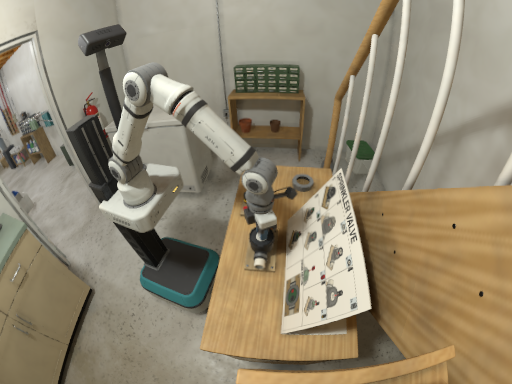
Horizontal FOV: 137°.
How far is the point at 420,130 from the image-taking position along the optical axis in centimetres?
140.0

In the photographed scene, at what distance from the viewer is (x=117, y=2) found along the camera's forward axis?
4.830 ft

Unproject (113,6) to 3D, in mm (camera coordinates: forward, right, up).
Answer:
(1467, -1711, 2228)

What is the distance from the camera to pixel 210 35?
185.5cm

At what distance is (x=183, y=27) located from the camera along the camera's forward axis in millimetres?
1787

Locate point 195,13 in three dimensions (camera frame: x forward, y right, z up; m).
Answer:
(1.674, -0.647, 1.910)

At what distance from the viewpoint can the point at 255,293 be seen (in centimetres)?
60.7

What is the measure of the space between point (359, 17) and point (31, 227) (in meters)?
3.655

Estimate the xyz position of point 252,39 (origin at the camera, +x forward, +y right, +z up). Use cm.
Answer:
(186.4, -3.7, 160.4)

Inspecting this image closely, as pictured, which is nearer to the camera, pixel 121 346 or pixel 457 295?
pixel 457 295

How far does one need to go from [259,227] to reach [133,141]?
45.9cm

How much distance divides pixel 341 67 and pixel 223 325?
97.09 inches

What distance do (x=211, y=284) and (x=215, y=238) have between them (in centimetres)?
53.0

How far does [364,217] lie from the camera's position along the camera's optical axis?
2.274 feet

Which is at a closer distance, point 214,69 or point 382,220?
point 382,220

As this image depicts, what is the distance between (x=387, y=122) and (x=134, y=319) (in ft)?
6.062

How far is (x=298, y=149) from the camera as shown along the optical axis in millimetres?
2562

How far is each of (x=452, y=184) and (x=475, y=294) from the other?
4.398ft

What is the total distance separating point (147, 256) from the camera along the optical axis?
1.141 m

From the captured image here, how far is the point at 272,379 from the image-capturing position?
160 mm

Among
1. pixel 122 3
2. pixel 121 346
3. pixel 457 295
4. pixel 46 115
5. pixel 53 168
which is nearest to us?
pixel 457 295

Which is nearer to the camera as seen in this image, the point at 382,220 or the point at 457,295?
the point at 457,295

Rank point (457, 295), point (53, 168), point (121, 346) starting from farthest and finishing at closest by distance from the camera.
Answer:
point (53, 168)
point (121, 346)
point (457, 295)
